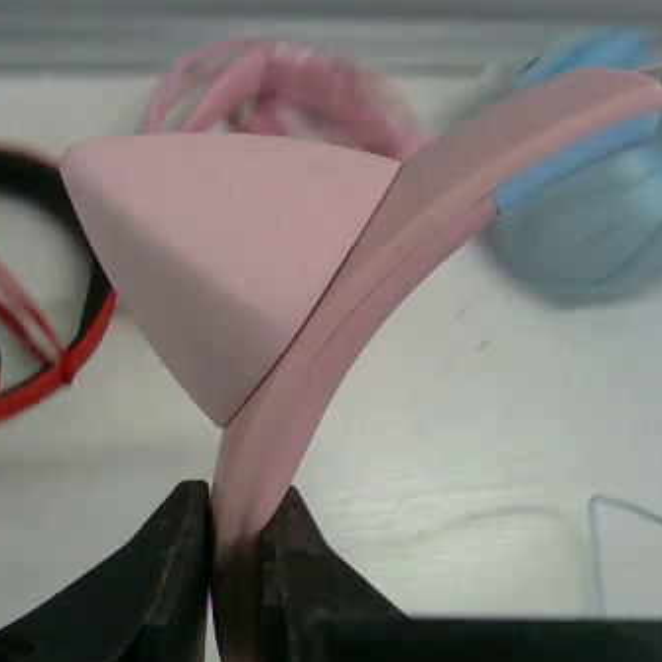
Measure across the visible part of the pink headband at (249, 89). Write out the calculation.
Physical span ~ 15.9 cm
Opposite edges: (162, 80), (407, 107)
Span in pixels = sqrt((407 - 162)**2 + (107 - 80)**2) = 246 px
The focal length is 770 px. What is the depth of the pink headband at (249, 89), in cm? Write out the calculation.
Depth = focal length * physical span / span in pixels = 770 * 15.9 / 246 = 49.8 cm
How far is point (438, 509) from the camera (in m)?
0.49
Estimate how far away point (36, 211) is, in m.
0.49
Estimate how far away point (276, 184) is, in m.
0.13
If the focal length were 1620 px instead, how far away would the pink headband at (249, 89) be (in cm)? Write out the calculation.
Depth = focal length * physical span / span in pixels = 1620 * 15.9 / 246 = 104.7 cm
